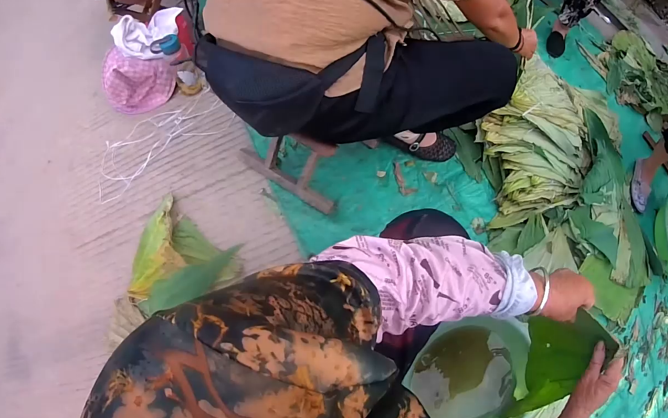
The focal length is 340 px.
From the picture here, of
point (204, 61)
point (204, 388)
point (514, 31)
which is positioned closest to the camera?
point (204, 388)

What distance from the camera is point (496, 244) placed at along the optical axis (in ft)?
2.72

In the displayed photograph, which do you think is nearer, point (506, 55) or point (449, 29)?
point (506, 55)

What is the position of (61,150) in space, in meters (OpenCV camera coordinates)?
(-1.040, -0.203, 0.977)

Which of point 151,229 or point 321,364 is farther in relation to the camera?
point 151,229

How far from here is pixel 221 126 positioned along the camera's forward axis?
99.8cm

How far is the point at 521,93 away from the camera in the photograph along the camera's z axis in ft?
2.75

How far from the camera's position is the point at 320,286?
0.774ft

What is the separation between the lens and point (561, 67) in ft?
3.81

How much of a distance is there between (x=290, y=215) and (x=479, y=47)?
0.61 metres

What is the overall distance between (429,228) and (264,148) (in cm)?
63.7

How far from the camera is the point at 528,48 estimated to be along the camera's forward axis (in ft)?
2.49

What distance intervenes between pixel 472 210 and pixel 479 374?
17.52 inches

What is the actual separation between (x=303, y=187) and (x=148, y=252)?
46.3 cm

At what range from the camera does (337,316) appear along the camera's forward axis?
22.7 cm

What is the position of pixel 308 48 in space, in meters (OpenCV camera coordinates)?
(-0.031, -0.215, 0.420)

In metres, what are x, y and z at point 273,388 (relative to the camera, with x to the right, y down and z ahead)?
(-0.023, 0.076, 0.128)

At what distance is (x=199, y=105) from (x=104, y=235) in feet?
1.72

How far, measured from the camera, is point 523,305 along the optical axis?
13.67 inches

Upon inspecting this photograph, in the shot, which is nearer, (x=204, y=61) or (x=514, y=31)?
(x=204, y=61)

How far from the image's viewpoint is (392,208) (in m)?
0.90

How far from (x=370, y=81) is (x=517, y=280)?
34.3 centimetres

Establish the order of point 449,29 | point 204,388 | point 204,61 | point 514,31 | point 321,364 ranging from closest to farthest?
point 204,388 → point 321,364 → point 204,61 → point 514,31 → point 449,29
